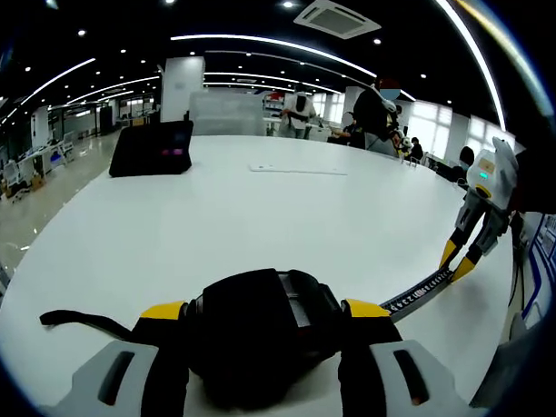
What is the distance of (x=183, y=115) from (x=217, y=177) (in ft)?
17.431

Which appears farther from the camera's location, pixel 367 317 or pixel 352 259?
pixel 352 259

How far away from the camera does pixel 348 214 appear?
1.086ft

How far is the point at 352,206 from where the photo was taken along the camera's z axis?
1.201 ft

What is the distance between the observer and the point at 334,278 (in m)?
0.195

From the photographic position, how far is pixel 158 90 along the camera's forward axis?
4.005 metres

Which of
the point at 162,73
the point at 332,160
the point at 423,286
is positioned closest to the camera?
the point at 423,286

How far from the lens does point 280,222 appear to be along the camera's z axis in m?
0.282

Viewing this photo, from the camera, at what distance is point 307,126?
324.5 centimetres

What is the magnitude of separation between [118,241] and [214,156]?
423 mm

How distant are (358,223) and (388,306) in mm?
177

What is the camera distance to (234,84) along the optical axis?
5.435m

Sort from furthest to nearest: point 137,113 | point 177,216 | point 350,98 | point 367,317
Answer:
point 350,98, point 137,113, point 177,216, point 367,317

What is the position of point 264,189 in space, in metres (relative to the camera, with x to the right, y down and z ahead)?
(-0.026, -0.038, 0.380)

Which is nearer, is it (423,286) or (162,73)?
(423,286)

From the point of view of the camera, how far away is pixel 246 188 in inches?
14.66

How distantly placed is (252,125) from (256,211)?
38.11 inches

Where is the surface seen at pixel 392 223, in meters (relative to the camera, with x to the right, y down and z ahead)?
(0.222, 0.026, 0.326)

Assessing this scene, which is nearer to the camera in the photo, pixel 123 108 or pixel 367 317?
pixel 367 317

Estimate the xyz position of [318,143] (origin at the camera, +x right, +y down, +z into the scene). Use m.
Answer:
(0.242, -0.390, 1.085)

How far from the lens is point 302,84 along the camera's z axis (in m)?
5.541

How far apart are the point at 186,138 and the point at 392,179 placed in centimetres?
69.8

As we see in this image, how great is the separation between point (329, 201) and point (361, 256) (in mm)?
159
